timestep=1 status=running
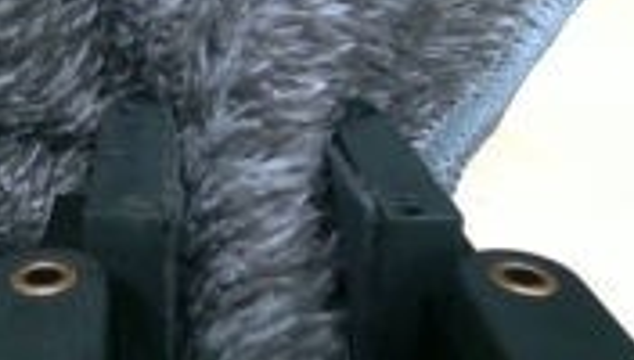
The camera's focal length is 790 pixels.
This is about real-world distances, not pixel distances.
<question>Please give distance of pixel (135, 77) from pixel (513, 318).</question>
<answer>roughly 0.054 meters</answer>
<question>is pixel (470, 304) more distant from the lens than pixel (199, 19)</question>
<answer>no</answer>
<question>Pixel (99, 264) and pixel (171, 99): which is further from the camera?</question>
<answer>pixel (171, 99)</answer>
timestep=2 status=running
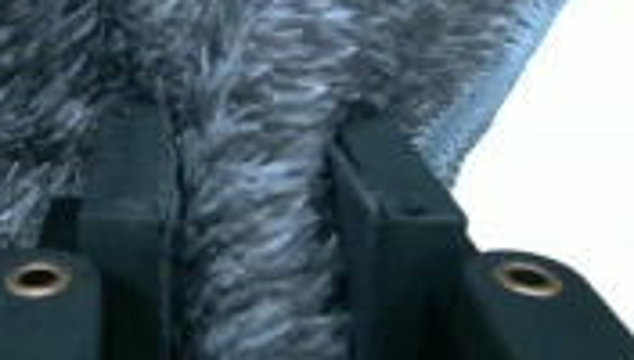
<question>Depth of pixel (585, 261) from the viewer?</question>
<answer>roughly 0.245 meters</answer>
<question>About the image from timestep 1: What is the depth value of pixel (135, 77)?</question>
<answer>roughly 0.098 meters</answer>
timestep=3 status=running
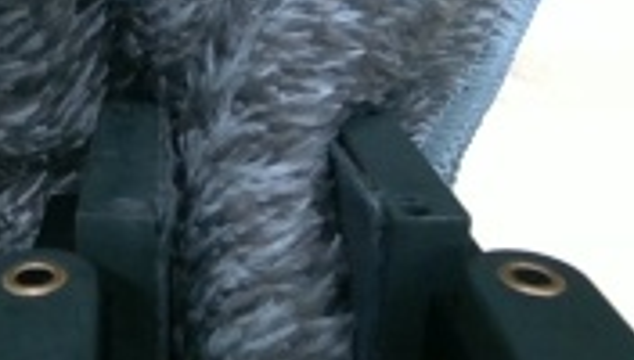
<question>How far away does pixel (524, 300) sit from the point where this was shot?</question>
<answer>roughly 0.073 meters</answer>
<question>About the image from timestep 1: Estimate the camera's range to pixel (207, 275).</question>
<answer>roughly 0.088 meters</answer>
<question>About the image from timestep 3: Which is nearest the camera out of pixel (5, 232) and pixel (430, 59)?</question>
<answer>pixel (5, 232)</answer>
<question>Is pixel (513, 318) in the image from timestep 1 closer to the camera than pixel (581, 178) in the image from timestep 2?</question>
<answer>yes</answer>
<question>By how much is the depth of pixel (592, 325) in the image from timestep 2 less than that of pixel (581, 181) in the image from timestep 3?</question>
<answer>0.144 meters</answer>
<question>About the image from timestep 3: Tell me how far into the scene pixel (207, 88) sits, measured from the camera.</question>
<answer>roughly 0.094 meters</answer>
